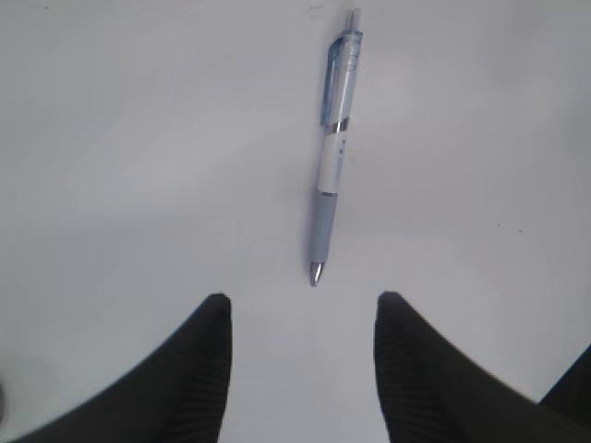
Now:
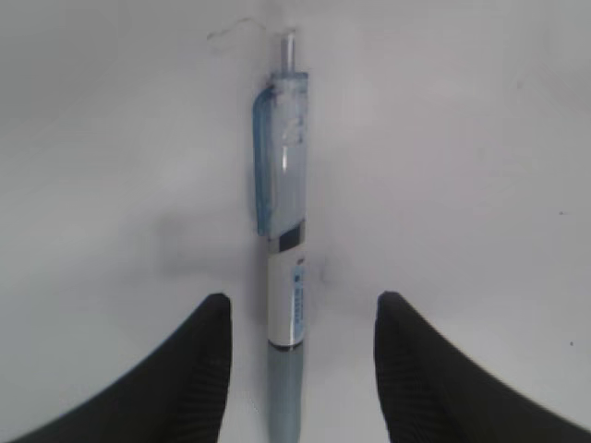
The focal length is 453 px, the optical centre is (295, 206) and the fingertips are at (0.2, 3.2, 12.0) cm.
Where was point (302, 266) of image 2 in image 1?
[344, 145]
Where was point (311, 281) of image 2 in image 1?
[347, 159]
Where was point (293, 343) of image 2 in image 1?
[332, 192]
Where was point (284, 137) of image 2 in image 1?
[346, 65]
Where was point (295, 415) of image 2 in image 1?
[326, 239]
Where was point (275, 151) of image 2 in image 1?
[340, 73]
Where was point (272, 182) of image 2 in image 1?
[335, 91]
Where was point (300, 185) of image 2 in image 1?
[350, 96]
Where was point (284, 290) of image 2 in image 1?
[332, 157]
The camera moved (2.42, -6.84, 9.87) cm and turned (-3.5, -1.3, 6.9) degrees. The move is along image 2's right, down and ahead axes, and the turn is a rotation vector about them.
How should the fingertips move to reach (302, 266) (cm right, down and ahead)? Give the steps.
In image 1: (344, 145)
Lens distortion: small
Corrected for the turn = (344, 145) rotated by (3.5, 1.3, -6.9) degrees = (346, 110)
Parallax in y = 110 - 266 = -156 px
Pixels from centre = 110 - 206 = -96 px
Depth = (focal length × move down - pixels from centre × move ahead) / parallax = (453 × (-6.84) - (-96) × 9.87) / (-156) = (-3098.52 - (-947.52)) / (-156) = -2151 / (-156) = 13.8 cm
Right of the camera = (x - centre x) × depth / focal length = (302 - 295) × 13.8 / 453 = 0.2 cm
Down from the camera = (y - centre y) × depth / focal length = (266 - 206) × 13.8 / 453 = 1.8 cm
Offset = (right, down, depth) - fingertips = (0.2, 1.8, 13.8) - (0.2, 3.2, 12.0) = (0.0, -1.4, 1.8) cm
Between the fingers? no
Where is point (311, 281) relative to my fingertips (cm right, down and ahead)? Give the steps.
In image 1: (347, 159)
Lens distortion: small
Corrected for the turn = (347, 159) rotated by (3.5, 1.3, -6.9) degrees = (350, 124)
Parallax in y = 124 - 281 = -157 px
Pixels from centre = 124 - 206 = -82 px
Depth = (focal length × move down - pixels from centre × move ahead) / parallax = (453 × (-6.84) - (-82) × 9.87) / (-157) = (-3098.52 - (-809.34)) / (-157) = -2289.18 / (-157) = 14.6 cm
Right of the camera = (x - centre x) × depth / focal length = (311 - 295) × 14.6 / 453 = 0.5 cm
Down from the camera = (y - centre y) × depth / focal length = (281 - 206) × 14.6 / 453 = 2.4 cm
Offset = (right, down, depth) - fingertips = (0.5, 2.4, 14.6) - (0.2, 3.2, 12.0) = (0.3, -0.8, 2.6) cm
Between the fingers? no
